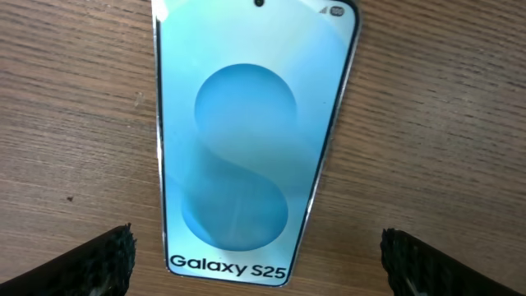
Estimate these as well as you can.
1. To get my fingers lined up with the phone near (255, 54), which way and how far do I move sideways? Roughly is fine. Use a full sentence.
The left/right displacement of the phone relative to the tool tip is 2 millimetres left.
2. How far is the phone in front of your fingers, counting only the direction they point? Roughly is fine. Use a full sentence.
Moving straight along its axis, the tool tip reaches the level of the phone after 30 millimetres.
